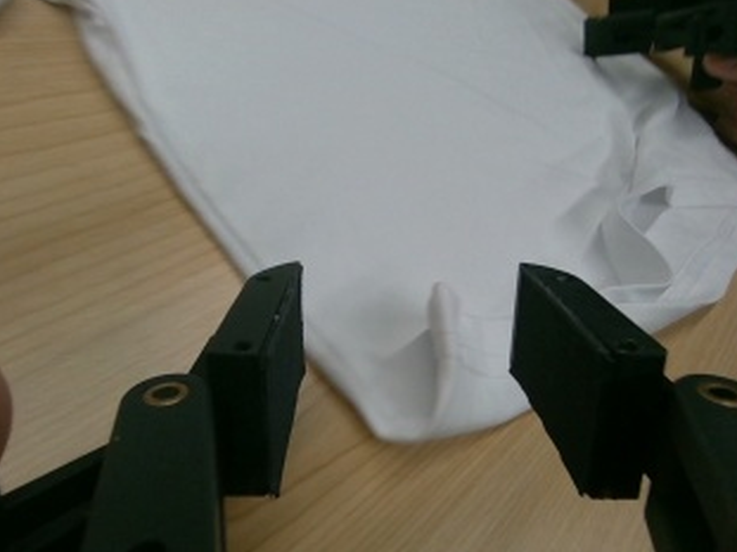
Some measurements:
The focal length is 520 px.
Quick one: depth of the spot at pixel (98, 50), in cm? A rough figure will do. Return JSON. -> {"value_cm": 17}
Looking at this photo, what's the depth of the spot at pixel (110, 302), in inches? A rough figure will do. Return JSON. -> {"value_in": 5}
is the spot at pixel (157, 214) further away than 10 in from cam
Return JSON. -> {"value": false}
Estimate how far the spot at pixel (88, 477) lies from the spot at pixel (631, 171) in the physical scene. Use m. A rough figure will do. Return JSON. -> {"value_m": 0.28}
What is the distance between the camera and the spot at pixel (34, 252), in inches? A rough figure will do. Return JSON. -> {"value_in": 5}
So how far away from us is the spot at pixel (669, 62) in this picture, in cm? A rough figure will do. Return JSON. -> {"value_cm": 38}
